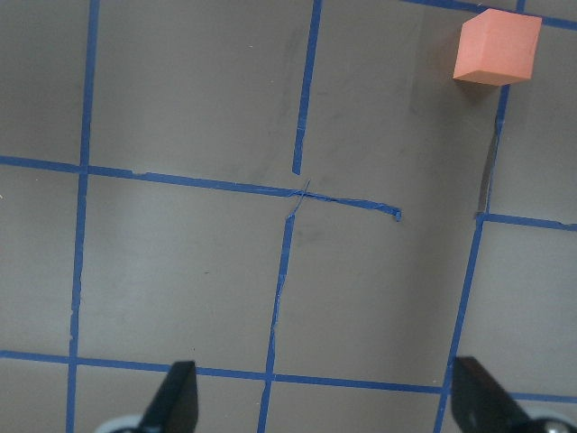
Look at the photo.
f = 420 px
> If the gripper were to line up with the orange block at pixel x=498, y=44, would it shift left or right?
Right, judging by the image.
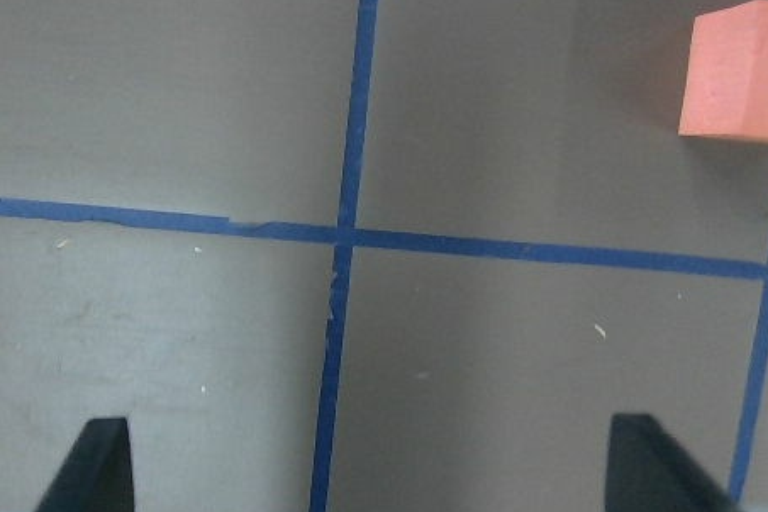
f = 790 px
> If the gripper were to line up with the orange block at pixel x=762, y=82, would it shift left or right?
Right, judging by the image.
